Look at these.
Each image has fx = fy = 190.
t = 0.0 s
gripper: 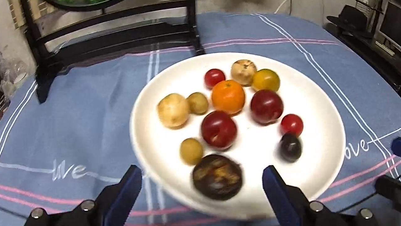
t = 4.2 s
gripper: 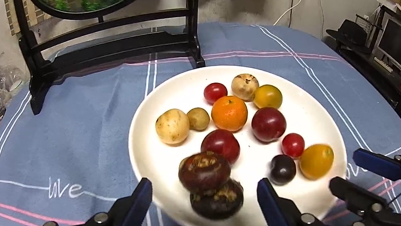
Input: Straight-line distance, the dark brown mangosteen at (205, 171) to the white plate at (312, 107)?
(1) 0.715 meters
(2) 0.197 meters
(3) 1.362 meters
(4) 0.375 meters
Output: (2)
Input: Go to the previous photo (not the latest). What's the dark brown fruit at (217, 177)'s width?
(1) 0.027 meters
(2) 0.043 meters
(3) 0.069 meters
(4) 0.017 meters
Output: (2)
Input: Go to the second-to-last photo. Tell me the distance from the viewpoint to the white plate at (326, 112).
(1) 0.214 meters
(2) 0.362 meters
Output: (1)
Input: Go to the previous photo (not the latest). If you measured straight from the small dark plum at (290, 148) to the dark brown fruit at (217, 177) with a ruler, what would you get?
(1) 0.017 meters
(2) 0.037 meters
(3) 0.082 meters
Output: (3)
